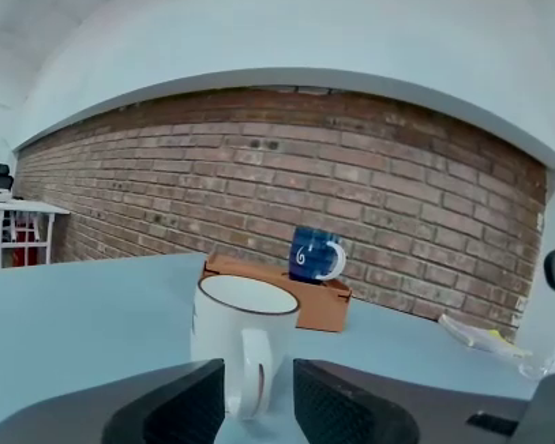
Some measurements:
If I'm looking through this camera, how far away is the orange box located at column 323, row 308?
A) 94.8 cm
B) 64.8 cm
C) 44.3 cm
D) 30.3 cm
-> D)
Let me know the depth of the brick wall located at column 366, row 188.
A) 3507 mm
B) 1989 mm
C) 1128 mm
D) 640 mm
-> D)
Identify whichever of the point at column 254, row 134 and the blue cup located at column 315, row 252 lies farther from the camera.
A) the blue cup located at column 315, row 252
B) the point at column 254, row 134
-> B)
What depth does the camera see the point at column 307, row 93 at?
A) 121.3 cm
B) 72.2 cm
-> B)
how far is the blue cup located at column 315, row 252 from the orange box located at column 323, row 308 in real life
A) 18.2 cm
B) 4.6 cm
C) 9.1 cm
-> C)
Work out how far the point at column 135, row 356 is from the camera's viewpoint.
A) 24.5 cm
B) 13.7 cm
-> B)
